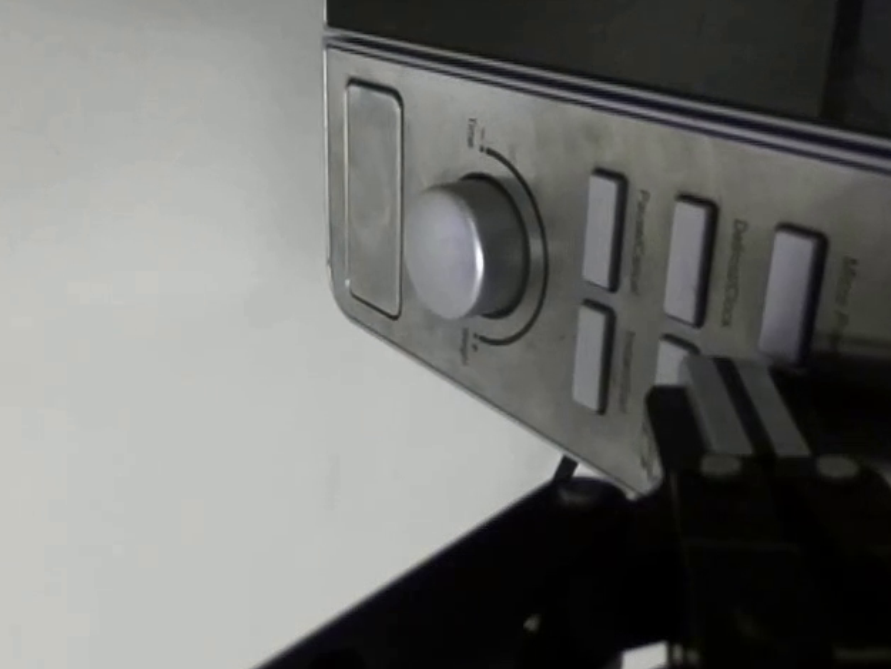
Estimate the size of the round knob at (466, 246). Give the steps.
Actual span ~ 3.0 cm
Endpoints: (466, 179), (466, 317)
Span in pixels = 317 - 179 = 138 px
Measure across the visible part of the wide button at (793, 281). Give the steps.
Actual span ~ 2.2 cm
Endpoints: (781, 360), (801, 230)
Span in pixels = sqrt((801 - 781)**2 + (360 - 230)**2) = 132 px
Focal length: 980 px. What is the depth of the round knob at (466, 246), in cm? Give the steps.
Distance = focal length * actual span / span in pixels = 980 * 3.0 / 138 = 21.3 cm
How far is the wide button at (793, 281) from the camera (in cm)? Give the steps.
Distance = focal length * actual span / span in pixels = 980 * 2.2 / 132 = 16.3 cm
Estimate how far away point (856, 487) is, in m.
0.123
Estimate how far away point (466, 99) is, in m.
0.217
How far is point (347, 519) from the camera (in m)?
0.335
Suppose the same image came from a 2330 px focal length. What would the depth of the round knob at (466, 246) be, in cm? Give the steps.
Distance = focal length * actual span / span in pixels = 2330 * 3.0 / 138 = 50.7 cm
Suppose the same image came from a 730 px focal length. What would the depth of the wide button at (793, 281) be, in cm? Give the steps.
Distance = focal length * actual span / span in pixels = 730 * 2.2 / 132 = 12.2 cm
